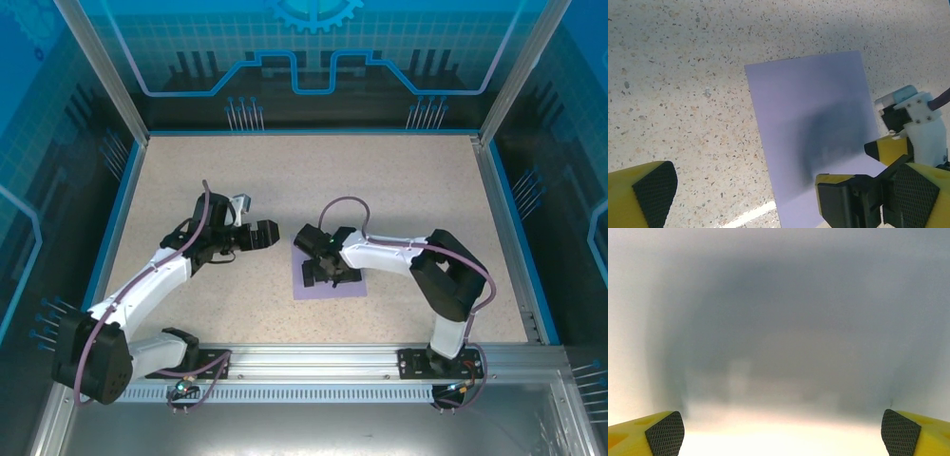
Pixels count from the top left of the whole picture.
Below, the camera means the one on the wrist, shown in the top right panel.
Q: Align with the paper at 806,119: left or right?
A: right
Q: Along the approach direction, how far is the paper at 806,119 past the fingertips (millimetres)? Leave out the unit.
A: 162
